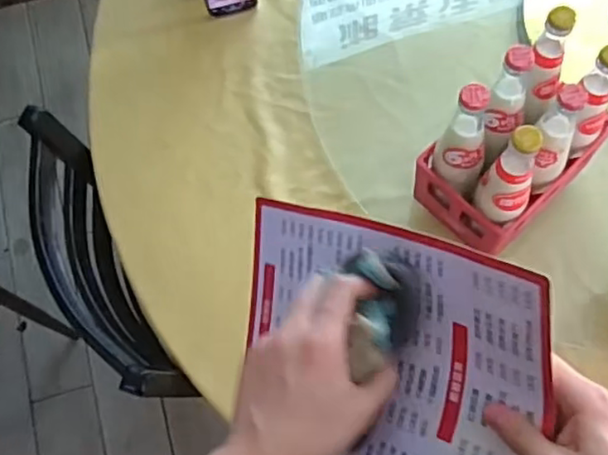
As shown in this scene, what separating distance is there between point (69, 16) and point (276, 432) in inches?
71.93

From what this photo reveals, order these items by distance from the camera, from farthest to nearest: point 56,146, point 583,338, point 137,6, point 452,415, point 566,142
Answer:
point 137,6, point 56,146, point 583,338, point 566,142, point 452,415

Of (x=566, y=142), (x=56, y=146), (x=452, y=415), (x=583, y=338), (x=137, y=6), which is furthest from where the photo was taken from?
(x=137, y=6)

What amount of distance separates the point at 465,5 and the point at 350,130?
203.8cm

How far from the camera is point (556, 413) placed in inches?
14.86

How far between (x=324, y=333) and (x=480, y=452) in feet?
0.436

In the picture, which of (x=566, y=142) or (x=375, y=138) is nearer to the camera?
(x=566, y=142)

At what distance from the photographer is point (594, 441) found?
0.352 m

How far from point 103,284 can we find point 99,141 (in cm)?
20.3

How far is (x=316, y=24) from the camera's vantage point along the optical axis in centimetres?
260.4

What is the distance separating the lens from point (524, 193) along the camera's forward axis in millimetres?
662

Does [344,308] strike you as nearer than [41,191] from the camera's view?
Yes

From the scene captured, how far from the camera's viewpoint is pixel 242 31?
949mm

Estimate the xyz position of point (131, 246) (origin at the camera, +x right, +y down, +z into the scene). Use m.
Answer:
(-0.219, 0.026, 0.828)

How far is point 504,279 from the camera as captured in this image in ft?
1.241

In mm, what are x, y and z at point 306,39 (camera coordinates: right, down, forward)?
(12, -762, 2641)

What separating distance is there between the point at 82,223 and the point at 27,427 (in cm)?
85.1

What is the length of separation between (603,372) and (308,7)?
2.056 m

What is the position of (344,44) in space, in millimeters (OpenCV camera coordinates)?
(171, -761, 2699)

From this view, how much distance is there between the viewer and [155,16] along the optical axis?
3.165 feet

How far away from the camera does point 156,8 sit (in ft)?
3.185

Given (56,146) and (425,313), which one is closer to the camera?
(425,313)

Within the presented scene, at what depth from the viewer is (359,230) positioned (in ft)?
1.576
